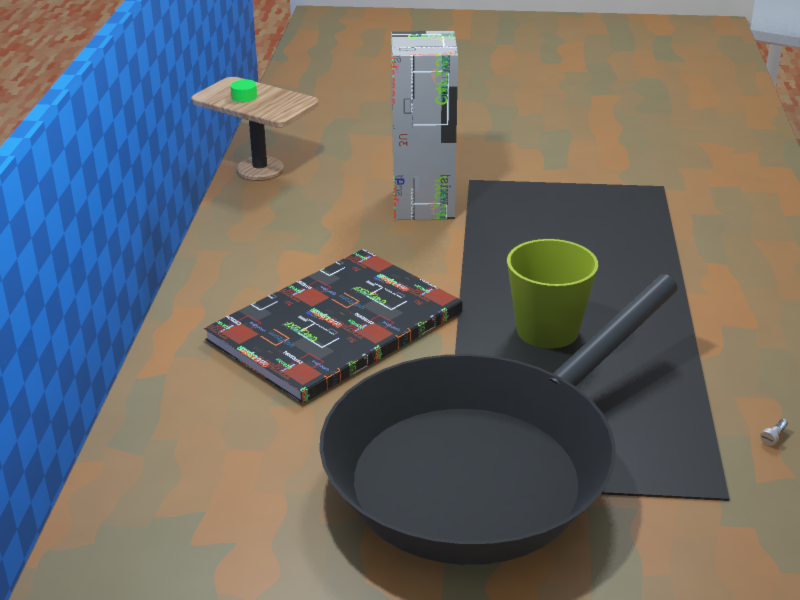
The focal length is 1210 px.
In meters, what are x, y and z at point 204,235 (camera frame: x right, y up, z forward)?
(-0.220, 0.073, 1.367)

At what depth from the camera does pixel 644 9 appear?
1.960 meters

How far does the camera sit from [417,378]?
1080 millimetres

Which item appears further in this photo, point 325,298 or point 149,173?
point 149,173

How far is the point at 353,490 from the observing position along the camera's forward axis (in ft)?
3.257

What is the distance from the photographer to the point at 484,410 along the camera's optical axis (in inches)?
42.74

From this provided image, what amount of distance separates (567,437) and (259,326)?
32.8 centimetres

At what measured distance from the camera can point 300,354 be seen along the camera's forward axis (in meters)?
1.143

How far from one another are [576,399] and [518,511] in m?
0.120

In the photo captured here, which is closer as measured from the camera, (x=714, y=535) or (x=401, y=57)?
(x=714, y=535)

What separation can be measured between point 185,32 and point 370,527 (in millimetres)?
899

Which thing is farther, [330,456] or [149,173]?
[149,173]

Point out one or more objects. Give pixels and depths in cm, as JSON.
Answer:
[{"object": "cap", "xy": [243, 90], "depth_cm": 143.1}, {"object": "pan", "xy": [477, 447], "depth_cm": 104.3}]

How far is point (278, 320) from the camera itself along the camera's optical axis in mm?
1192

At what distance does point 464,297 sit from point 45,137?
44.1 cm

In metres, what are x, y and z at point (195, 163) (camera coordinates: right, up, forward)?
(-0.288, 0.192, 1.709)

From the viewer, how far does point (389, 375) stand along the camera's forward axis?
1070mm

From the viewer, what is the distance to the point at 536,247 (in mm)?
1190
